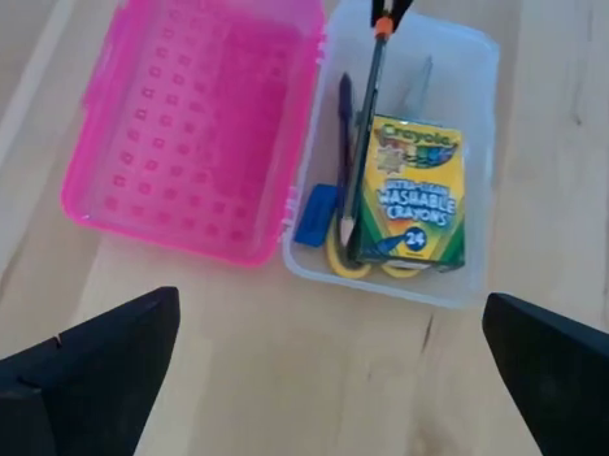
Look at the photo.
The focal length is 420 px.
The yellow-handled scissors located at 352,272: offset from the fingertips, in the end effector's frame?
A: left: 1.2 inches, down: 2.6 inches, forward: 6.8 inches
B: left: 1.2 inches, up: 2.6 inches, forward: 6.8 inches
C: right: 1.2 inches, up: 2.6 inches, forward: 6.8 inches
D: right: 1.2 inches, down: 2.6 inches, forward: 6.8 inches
D

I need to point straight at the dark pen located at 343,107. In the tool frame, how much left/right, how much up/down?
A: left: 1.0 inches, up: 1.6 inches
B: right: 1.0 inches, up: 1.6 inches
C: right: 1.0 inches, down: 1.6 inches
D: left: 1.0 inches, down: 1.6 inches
B

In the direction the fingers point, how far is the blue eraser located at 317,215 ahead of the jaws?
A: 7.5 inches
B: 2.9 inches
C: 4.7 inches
A

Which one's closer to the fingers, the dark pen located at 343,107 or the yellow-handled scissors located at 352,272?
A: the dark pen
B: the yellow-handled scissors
B

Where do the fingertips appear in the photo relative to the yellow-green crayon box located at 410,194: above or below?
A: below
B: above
A

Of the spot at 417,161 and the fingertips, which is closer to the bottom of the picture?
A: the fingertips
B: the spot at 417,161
A

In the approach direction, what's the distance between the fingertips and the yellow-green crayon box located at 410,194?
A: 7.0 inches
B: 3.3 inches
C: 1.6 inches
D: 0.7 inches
A

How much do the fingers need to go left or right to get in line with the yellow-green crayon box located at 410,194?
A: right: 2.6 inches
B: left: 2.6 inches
A

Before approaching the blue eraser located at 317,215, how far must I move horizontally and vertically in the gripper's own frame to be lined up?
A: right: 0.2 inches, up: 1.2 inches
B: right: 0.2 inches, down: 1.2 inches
B

